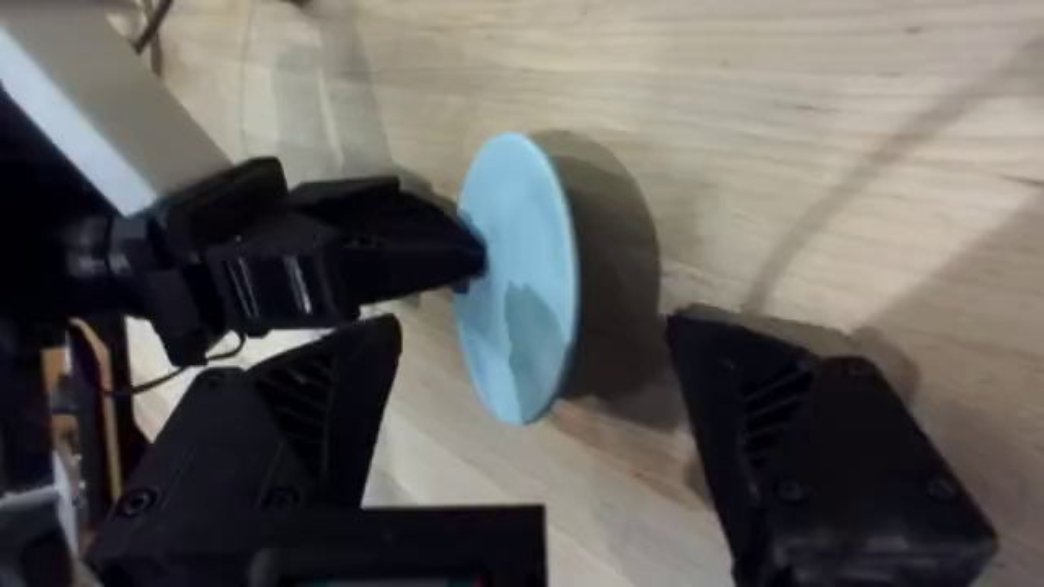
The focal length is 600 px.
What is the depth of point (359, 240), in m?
0.239
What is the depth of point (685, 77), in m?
0.202
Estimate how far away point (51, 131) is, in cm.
22.8
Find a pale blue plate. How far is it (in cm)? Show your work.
Position in the image: (516, 310)
Edge pixels: (516, 134), (516, 423)
Apparent size = 423 − 134 = 289 px
True size ≈ 10.9 cm
Distance = focal length × true size ÷ apparent size = 600 × 10.9 ÷ 289 = 22.6 cm
